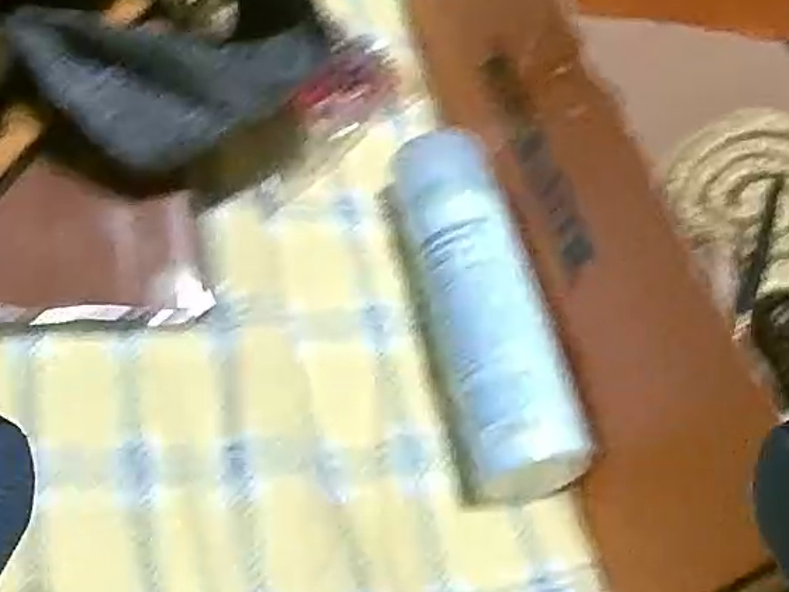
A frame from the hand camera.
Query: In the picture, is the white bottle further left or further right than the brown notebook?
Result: right
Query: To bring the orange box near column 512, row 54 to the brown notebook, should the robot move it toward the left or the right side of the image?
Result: left
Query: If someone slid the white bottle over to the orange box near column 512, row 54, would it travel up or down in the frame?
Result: up
